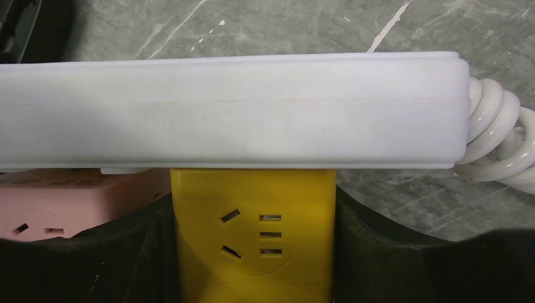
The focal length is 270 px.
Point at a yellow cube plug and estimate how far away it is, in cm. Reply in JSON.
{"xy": [252, 252], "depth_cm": 8.6}
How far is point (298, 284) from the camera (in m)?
0.087
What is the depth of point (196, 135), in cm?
7.4
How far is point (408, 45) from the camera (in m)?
0.166
